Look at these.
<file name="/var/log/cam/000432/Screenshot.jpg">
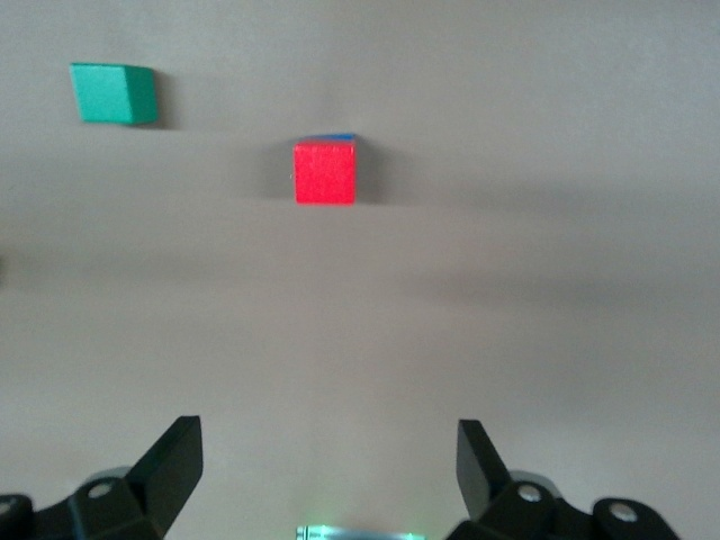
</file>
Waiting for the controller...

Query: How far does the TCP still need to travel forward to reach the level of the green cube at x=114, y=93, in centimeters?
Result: 24.5 centimetres
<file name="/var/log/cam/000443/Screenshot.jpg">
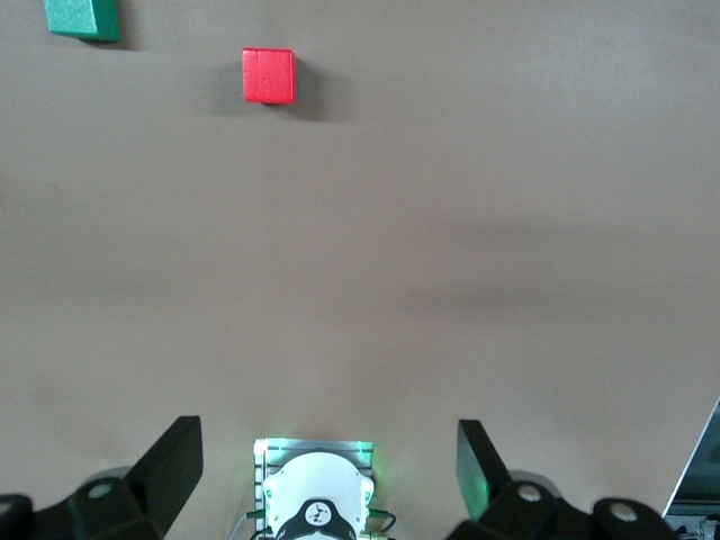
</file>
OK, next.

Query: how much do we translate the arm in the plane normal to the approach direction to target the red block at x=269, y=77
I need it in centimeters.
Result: 8.5 centimetres to the left, then 23.1 centimetres up
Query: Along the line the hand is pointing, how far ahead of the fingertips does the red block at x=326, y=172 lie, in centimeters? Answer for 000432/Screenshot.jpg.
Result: 21.8 centimetres
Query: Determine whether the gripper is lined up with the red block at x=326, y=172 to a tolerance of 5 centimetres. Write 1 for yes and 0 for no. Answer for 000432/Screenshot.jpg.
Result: 0
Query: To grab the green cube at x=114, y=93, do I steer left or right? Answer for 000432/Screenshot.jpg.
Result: Left
